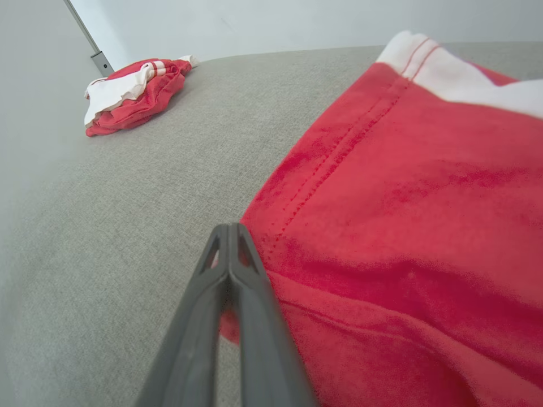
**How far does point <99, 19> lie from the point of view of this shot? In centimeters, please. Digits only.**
91.8

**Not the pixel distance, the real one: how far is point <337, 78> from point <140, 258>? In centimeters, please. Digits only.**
22.3

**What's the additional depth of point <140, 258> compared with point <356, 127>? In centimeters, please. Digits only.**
3.7

